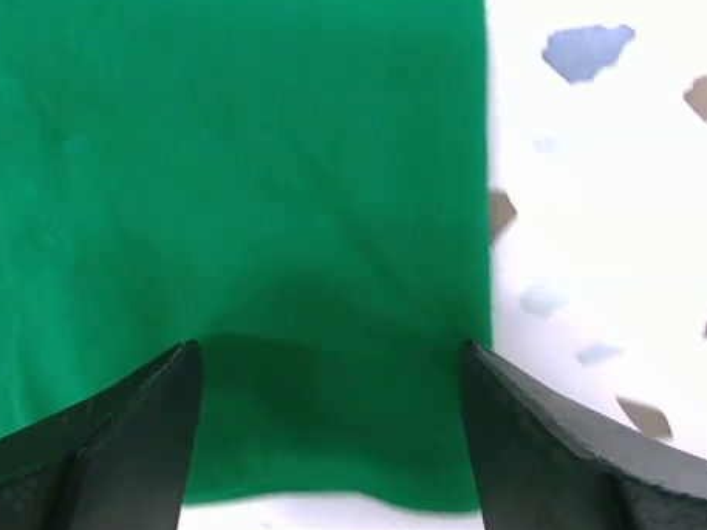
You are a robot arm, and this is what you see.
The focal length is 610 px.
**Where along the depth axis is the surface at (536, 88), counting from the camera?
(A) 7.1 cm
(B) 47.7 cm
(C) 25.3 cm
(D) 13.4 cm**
D

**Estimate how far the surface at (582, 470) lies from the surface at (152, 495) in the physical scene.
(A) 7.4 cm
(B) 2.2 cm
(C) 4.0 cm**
A

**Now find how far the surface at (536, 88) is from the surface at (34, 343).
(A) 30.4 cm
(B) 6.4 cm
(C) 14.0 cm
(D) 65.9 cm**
C

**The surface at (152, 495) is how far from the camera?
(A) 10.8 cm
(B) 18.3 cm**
A

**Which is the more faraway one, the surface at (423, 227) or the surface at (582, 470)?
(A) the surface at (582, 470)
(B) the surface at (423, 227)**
B

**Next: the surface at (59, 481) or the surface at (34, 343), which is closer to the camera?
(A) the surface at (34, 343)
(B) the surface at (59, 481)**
B

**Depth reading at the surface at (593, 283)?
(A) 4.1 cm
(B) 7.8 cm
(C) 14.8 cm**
C

